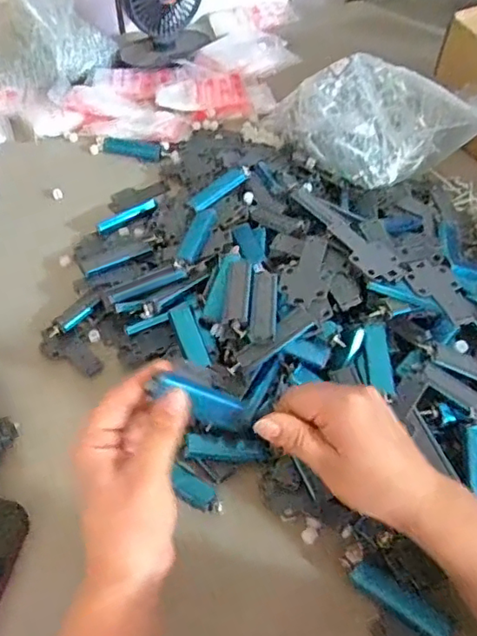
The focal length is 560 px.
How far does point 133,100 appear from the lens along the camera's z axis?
0.796 metres

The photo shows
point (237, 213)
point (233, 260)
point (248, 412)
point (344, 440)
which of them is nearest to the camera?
point (344, 440)

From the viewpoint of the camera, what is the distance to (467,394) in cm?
46.5

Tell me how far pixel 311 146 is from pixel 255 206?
13.9cm

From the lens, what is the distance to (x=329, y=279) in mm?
508

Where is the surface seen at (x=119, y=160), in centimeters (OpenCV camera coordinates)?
(-15.3, -20.1, 73.4)

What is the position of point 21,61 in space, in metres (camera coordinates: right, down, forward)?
(-0.301, -0.352, 0.797)

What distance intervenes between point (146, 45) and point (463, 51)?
17.33 inches

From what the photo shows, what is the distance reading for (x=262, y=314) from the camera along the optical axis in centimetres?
47.8

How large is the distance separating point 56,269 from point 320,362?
11.97 inches

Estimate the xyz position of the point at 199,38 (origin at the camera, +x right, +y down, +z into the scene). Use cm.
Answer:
(-6.0, -41.4, 87.7)

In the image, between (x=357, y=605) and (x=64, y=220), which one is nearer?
(x=357, y=605)

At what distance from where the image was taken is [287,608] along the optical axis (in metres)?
0.391

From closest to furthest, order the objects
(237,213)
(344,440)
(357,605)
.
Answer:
1. (344,440)
2. (357,605)
3. (237,213)

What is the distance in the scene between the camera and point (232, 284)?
1.678 ft

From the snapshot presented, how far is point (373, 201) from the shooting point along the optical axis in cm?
65.5

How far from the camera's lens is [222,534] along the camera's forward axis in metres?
0.425

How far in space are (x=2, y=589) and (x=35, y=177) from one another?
0.498m

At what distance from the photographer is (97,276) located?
1.873ft

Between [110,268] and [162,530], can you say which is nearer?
[162,530]

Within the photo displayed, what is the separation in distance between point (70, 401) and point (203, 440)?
0.136 m

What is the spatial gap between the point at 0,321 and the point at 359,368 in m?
0.352

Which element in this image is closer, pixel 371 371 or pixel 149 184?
pixel 371 371
